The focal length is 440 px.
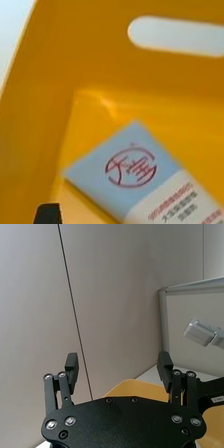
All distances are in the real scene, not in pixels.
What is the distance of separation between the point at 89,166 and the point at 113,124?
1.85 inches

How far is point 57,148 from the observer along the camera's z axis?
345 mm

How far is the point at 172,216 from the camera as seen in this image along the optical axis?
0.304 metres

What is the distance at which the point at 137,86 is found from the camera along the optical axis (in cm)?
36.5

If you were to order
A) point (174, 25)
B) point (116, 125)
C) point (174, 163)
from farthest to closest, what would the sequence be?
point (174, 25)
point (116, 125)
point (174, 163)

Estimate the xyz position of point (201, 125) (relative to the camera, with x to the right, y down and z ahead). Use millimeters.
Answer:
(76, 12, 371)

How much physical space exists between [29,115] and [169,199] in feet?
0.379

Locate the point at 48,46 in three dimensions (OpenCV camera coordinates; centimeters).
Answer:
(-4.3, -4.4, 30.5)

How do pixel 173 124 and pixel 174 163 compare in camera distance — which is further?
pixel 173 124

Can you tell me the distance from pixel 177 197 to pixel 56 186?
0.094m

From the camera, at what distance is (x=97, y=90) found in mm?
372

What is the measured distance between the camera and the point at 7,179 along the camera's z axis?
0.260 m

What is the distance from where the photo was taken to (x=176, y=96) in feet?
1.206

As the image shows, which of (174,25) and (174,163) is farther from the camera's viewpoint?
(174,25)

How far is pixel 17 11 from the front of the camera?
0.445m

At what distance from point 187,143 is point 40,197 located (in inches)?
5.04

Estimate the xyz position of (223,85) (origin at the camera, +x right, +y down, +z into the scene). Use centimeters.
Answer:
(8.9, -2.1, 34.9)

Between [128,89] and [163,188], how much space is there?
9.4cm

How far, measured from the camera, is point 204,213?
30.5 centimetres

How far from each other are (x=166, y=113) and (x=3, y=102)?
0.169m

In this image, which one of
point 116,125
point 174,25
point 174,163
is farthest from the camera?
point 174,25

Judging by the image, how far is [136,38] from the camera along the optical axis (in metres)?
0.423
